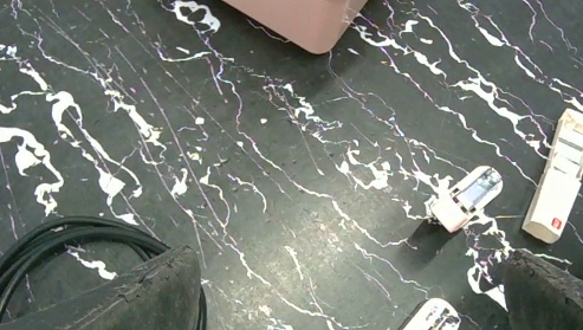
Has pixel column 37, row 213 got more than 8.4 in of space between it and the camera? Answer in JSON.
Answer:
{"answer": true}
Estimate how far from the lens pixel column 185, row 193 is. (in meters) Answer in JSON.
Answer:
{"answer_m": 0.390}
